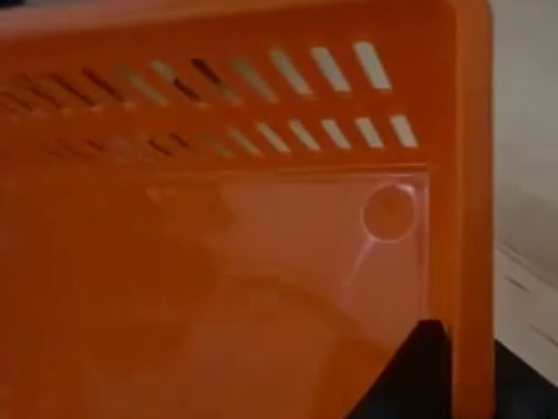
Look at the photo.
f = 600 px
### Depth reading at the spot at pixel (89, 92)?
Looks like 0.131 meters.

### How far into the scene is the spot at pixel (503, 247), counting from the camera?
Depth: 0.210 meters.

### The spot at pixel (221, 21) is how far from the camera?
Around 0.098 meters.

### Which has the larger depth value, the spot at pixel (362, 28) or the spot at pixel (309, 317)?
That would be the spot at pixel (309, 317).

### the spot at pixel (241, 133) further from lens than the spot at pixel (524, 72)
Nope

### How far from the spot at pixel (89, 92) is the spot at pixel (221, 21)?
~0.044 meters

